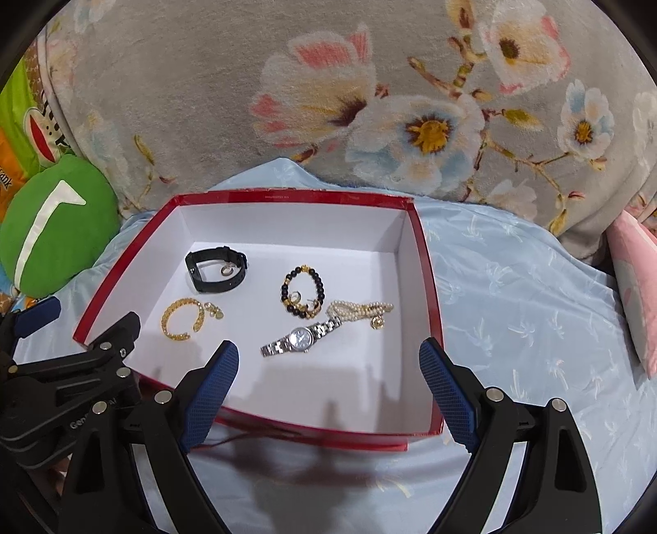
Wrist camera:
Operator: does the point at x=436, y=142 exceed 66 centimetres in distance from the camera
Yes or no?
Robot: No
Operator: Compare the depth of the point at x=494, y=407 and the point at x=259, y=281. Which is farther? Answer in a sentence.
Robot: Between the point at x=494, y=407 and the point at x=259, y=281, the more distant from the lens is the point at x=259, y=281.
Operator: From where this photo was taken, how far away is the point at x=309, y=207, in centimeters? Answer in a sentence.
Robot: Measured from the camera, the point at x=309, y=207 is 31.1 centimetres away.
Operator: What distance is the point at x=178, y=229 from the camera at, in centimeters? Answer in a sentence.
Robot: The depth of the point at x=178, y=229 is 33.0 centimetres.
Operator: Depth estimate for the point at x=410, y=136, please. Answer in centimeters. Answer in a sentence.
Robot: Looking through the camera, the point at x=410, y=136 is about 31.7 centimetres away.
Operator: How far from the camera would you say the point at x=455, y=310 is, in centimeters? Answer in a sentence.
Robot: The distance between the lens and the point at x=455, y=310 is 29.0 centimetres.
